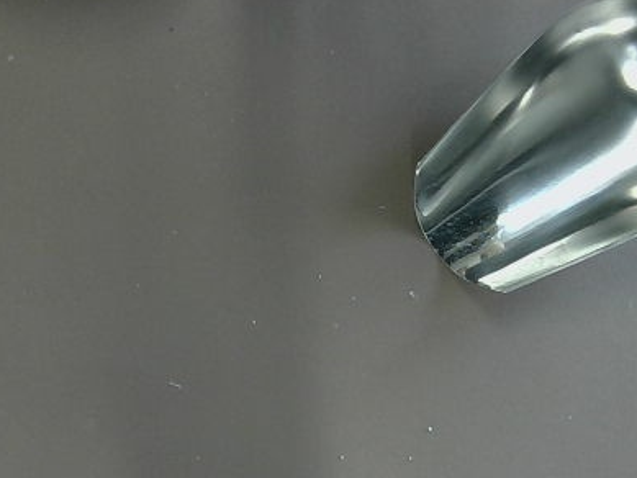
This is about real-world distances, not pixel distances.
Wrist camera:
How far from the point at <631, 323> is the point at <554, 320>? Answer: About 3.5 centimetres
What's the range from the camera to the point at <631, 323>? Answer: About 33.9 centimetres
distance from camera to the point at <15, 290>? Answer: About 36.7 centimetres
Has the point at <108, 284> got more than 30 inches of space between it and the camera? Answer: No
